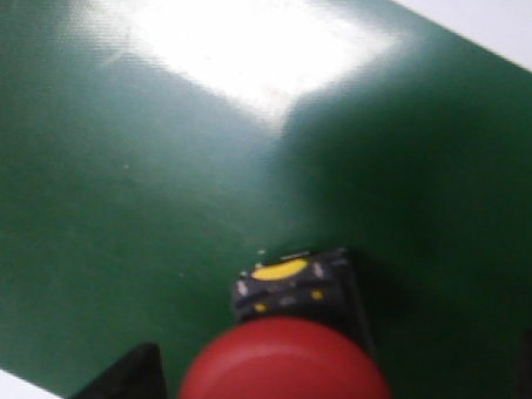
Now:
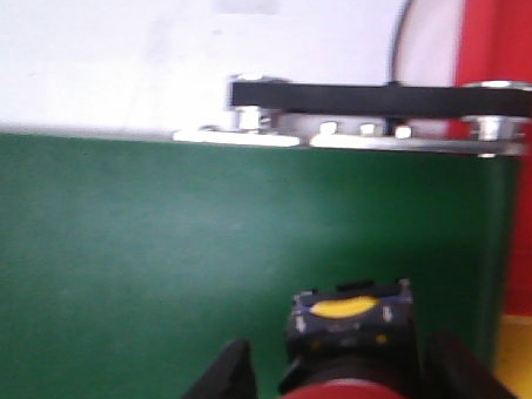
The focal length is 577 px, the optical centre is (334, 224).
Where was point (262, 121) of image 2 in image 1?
out of view
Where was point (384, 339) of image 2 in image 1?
moved
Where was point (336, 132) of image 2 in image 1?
out of view
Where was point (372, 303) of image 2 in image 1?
moved
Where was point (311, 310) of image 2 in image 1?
moved
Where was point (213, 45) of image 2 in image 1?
out of view
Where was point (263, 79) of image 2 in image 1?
out of view
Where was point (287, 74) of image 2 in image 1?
out of view
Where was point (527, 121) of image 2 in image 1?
out of view
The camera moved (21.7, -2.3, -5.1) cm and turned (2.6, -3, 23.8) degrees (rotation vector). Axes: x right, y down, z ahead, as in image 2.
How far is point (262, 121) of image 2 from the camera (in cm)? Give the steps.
Match in image 1: out of view, so can't triangulate
Depth by eye ≈ 23.9 cm
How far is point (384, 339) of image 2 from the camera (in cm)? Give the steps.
Match in image 1: it moved, so can't triangulate
Depth by eye ≈ 10.9 cm
